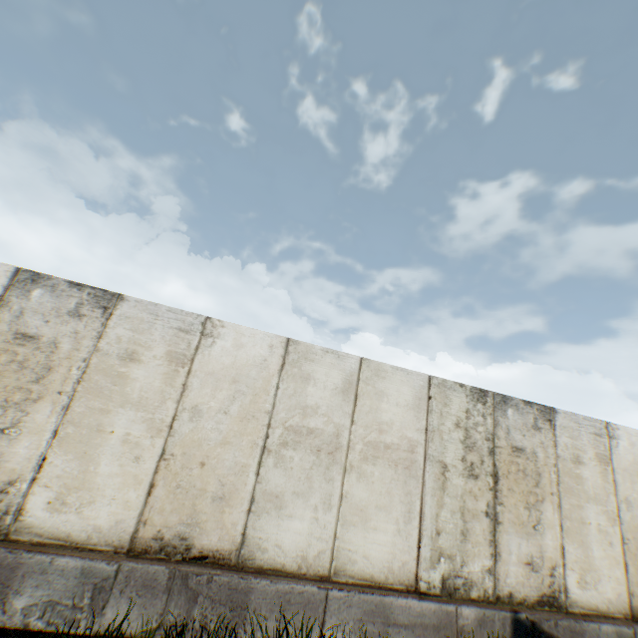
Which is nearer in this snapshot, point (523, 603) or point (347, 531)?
point (347, 531)

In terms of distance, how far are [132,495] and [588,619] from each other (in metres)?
6.65

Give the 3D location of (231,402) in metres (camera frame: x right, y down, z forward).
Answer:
(-1.20, 1.14, 4.38)

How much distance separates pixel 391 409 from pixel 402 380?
1.65ft

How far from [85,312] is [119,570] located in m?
3.09

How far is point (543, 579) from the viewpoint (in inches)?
186

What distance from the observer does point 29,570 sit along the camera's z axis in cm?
334

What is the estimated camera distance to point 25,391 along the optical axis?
383cm

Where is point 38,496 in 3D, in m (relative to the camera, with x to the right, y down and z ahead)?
(-3.14, 1.99, 3.56)

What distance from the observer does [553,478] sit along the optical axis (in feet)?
17.3

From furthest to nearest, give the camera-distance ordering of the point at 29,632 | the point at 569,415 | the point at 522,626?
the point at 569,415 → the point at 522,626 → the point at 29,632

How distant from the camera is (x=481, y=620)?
4.30 m

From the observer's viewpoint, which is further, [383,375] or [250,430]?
[383,375]

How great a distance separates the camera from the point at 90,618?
334 cm

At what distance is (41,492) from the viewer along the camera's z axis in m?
3.58

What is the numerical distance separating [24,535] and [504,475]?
635cm

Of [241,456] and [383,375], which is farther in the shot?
[383,375]

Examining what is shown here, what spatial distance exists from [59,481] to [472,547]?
215 inches

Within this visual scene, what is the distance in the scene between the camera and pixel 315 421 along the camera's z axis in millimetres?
4586

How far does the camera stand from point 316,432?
4543 mm

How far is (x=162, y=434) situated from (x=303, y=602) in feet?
8.76

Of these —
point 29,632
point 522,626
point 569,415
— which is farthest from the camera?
point 569,415

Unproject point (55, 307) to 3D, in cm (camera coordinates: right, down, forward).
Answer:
(-345, -15, 418)
